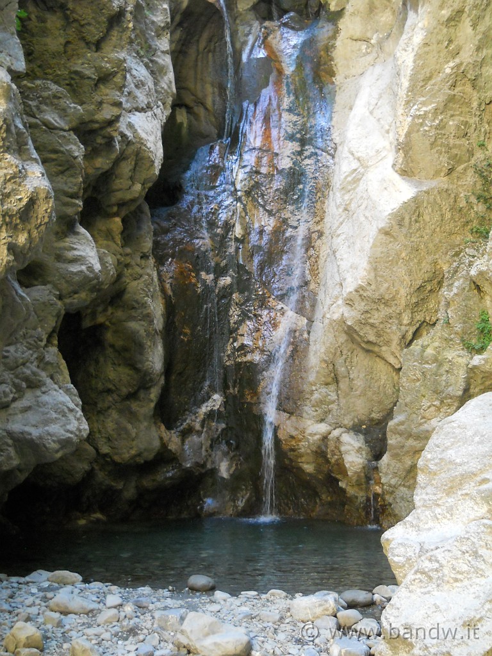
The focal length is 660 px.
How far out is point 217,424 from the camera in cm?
1149

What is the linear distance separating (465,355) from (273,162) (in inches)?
223

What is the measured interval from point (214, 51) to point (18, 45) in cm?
1009

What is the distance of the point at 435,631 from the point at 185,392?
8338mm

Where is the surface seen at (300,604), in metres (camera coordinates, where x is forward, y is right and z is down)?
(5.44, 0.44, 2.27)

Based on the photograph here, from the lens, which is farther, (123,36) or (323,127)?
(323,127)

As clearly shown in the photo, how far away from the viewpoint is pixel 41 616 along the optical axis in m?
5.15

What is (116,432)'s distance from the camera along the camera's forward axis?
34.2 feet

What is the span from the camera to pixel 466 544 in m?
3.64

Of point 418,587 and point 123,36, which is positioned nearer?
point 418,587

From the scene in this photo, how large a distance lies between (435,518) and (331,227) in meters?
7.94

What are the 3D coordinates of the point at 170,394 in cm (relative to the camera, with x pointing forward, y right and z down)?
(1141, -131, 115)

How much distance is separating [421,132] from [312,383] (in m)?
4.24

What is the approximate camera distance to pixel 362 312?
33.1 ft

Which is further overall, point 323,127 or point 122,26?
point 323,127

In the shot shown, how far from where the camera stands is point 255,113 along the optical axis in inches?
535

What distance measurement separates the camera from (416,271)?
32.0 feet

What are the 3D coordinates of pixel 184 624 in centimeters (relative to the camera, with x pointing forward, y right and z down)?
(478, -45, 214)

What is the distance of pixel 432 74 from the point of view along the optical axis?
9391mm

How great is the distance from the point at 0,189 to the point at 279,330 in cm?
770

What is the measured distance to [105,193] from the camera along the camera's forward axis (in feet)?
29.6

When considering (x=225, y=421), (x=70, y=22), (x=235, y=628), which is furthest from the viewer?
(x=225, y=421)

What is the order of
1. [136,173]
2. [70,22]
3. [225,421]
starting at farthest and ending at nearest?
[225,421] > [136,173] > [70,22]
